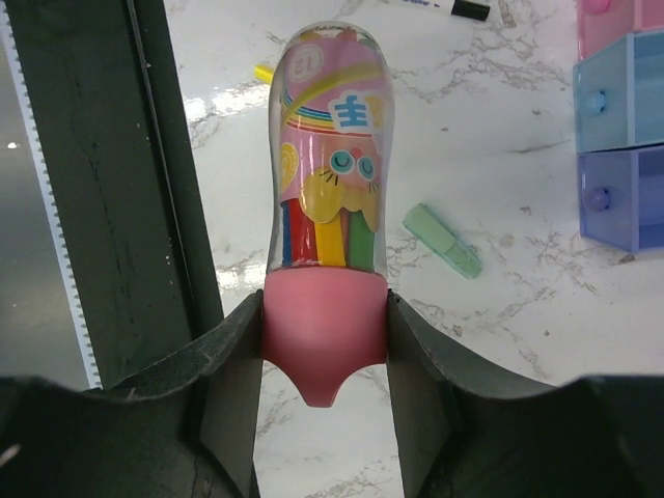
Of the spot at (394,210) and the spot at (408,310), the one with the larger depth is the spot at (394,210).
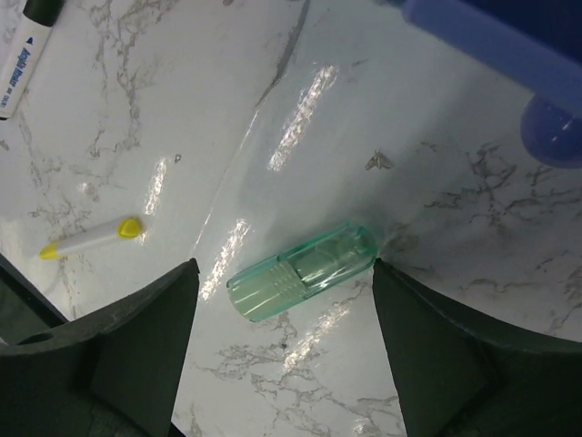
Of the spot at (168,116) and the spot at (337,140), the one with the larger depth is the spot at (168,116).
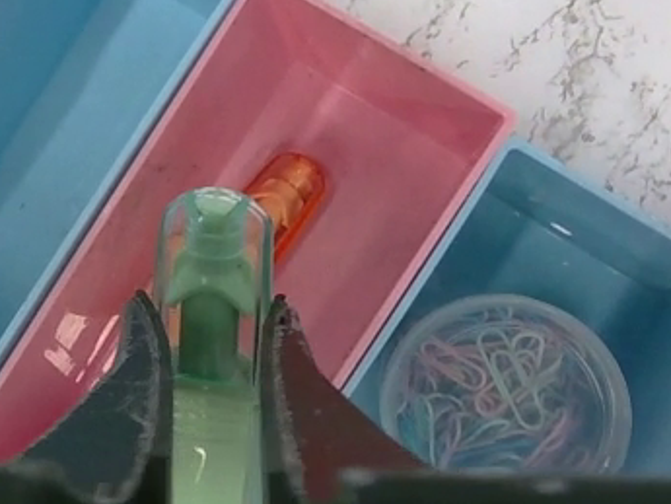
Of the spot at (177,285) and the spot at (193,28), the one with the larger depth is the spot at (193,28).
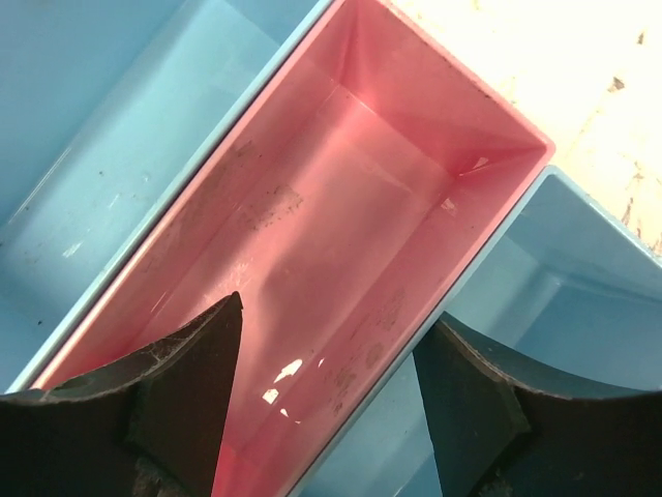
Of the spot at (350,31) and the spot at (232,459), the one with the larger depth is the spot at (232,459).
